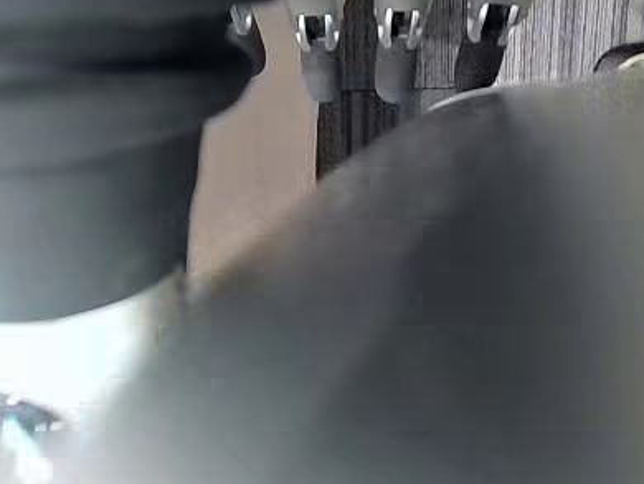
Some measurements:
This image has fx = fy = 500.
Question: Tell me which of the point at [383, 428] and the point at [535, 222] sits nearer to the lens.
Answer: The point at [383, 428].

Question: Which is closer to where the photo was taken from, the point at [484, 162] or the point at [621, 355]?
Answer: The point at [621, 355].

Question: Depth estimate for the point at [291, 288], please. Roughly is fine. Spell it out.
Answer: Eight centimetres.

